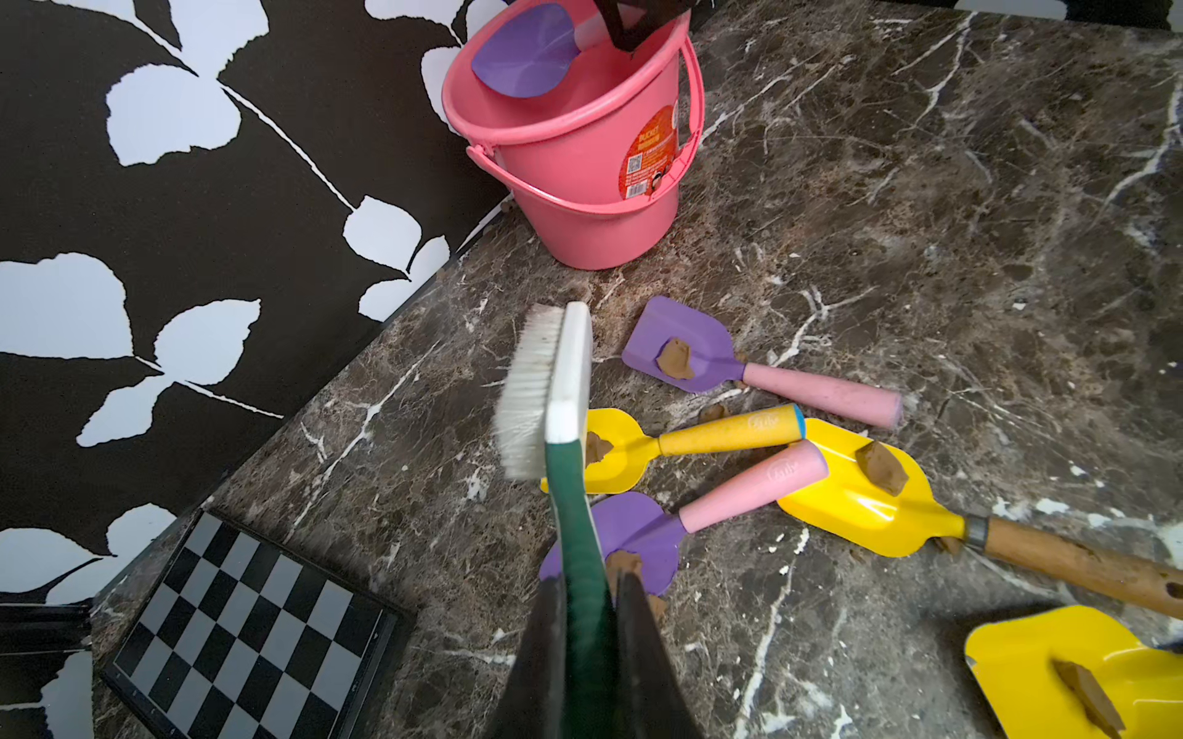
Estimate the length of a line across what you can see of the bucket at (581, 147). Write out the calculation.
Real size ≈ 20.6 cm
Edges: (451, 124), (697, 146)
Size in the image = sqrt((697 - 451)^2 + (146 - 124)^2) = 247 px
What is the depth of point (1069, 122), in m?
0.363
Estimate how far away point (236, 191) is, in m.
0.384
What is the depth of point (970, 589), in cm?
24.6
